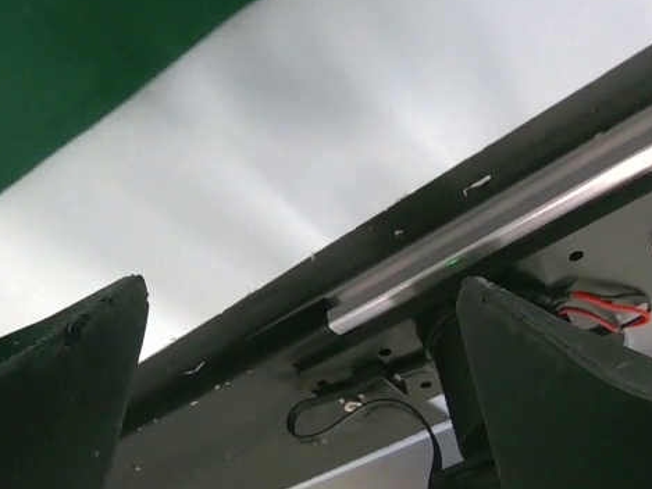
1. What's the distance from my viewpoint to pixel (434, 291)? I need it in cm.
26.5
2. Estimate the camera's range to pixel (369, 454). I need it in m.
0.374
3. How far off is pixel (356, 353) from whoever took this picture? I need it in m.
0.286
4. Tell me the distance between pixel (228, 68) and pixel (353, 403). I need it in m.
0.206
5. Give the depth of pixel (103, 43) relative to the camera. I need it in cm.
17.8
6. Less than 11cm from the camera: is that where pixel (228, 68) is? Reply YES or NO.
NO.
